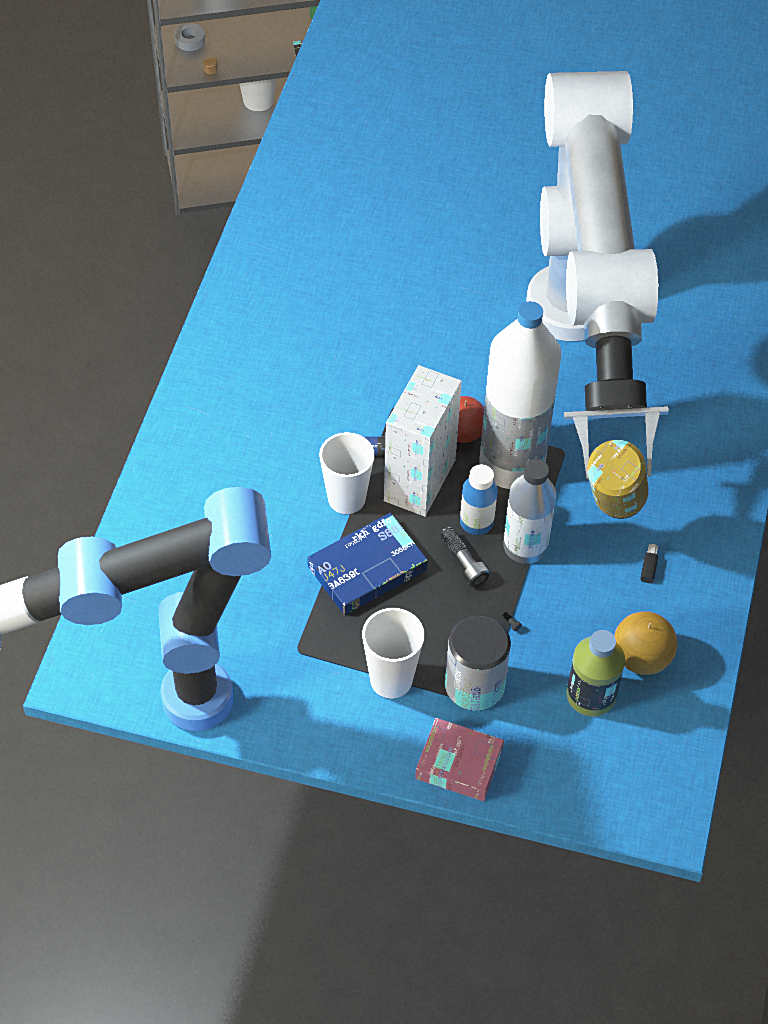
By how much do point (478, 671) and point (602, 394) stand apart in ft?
1.234

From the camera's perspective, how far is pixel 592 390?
2.343 meters

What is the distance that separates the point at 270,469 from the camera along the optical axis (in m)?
2.542

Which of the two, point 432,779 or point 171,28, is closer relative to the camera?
point 432,779

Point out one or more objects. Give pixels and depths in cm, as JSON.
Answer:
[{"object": "plug", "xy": [649, 564], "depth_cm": 244.9}, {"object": "box", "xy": [421, 440], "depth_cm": 236.8}]

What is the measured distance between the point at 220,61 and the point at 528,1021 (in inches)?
75.23

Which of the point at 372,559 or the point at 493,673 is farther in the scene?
the point at 372,559

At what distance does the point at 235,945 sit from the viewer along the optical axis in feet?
10.099

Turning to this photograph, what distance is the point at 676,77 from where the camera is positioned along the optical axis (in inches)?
117.28

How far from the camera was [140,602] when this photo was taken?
242.1 cm

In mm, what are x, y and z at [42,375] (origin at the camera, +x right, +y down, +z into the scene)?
(-667, -267, 3730)

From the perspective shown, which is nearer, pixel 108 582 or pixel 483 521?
pixel 108 582

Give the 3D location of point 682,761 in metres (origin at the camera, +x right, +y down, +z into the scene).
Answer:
(0.361, 0.302, 2.307)

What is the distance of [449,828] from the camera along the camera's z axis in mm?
3201

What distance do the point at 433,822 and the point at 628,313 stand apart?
116.9 cm

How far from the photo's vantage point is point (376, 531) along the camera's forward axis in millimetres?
2455

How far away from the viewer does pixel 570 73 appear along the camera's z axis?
2.454 m

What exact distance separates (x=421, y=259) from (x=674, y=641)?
735 millimetres
